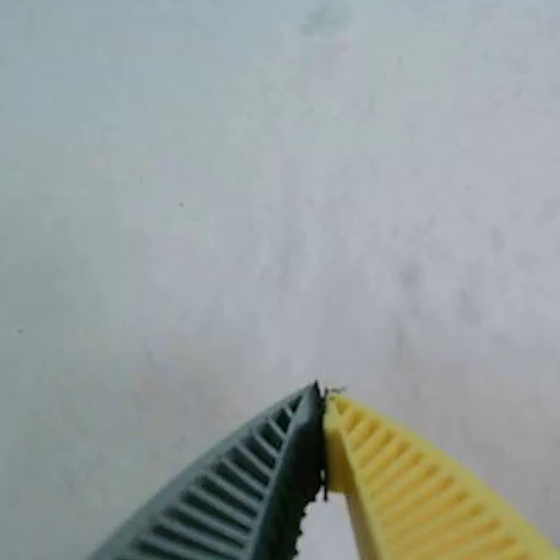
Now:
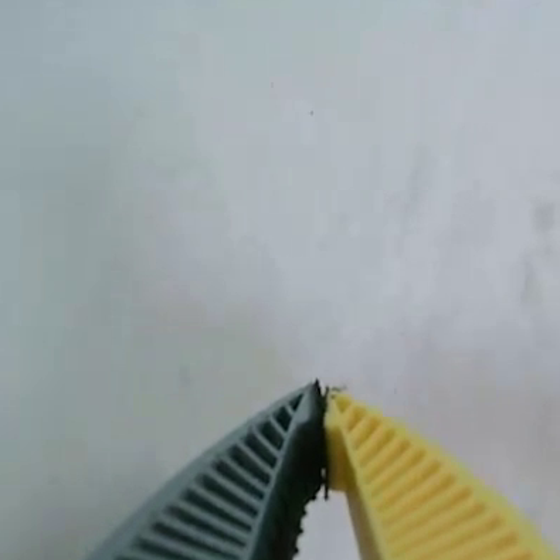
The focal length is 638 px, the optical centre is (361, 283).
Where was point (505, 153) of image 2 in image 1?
[371, 230]
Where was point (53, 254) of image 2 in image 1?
out of view
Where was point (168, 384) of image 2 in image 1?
[59, 498]
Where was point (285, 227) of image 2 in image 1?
[169, 323]
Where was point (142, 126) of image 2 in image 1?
[22, 242]
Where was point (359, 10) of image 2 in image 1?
[227, 112]
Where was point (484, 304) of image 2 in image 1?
[364, 373]
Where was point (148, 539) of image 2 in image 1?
on the gripper
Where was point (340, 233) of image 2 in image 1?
[223, 322]
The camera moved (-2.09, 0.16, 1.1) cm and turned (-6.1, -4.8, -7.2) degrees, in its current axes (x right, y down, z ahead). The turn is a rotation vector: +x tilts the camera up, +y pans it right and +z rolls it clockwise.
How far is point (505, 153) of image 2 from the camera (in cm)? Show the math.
Match in image 1: (371, 230)
Lens distortion: small
With the camera's turn undone = (371, 230) rotated by (6.1, 4.8, 7.2) degrees = (436, 166)
Shift in x = 436 - 505 = -69 px
Pixels from centre = 436 - 361 = 75 px
Depth = (focal length · move right - pixels from centre · move ahead) / shift = (638 · (-2.09) - 75 · 1.1) / (-69) = (-1333.42 - 82.5) / (-69) = -1415.92 / (-69) = 20.5 cm
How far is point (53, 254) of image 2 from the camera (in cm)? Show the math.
Match in image 1: out of view, so can't triangulate
Depth by eye ≈ 20.9 cm
